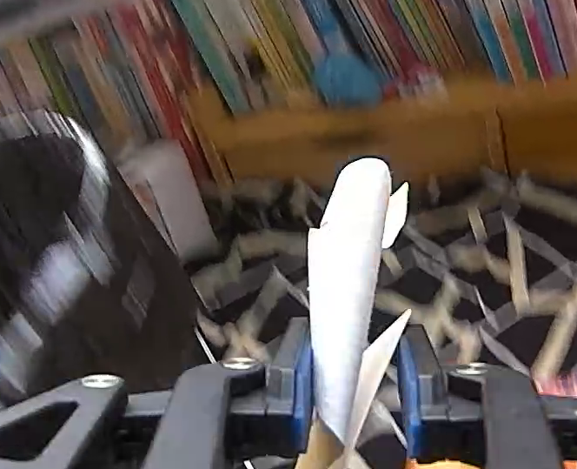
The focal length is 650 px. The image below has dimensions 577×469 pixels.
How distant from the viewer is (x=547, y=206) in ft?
1.542

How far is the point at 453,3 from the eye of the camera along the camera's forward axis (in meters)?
0.512

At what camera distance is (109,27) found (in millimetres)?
552

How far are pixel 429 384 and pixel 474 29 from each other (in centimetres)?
45.4

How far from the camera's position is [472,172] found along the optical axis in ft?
1.723

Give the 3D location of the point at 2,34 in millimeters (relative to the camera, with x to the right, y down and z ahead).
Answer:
(-281, -186, 562)

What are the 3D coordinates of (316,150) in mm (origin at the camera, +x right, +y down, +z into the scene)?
(24, -72, 557)

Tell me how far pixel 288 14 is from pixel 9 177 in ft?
1.036

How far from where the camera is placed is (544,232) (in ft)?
1.535

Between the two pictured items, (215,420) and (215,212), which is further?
(215,212)

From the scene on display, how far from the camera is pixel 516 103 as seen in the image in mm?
488

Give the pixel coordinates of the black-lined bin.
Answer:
(33, 253)

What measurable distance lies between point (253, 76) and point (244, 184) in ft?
0.325

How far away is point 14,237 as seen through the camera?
33.7 cm

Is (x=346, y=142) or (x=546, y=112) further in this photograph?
(x=346, y=142)

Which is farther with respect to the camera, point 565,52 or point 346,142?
point 346,142

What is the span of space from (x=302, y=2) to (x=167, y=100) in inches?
5.79

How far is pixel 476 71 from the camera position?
1.714 feet
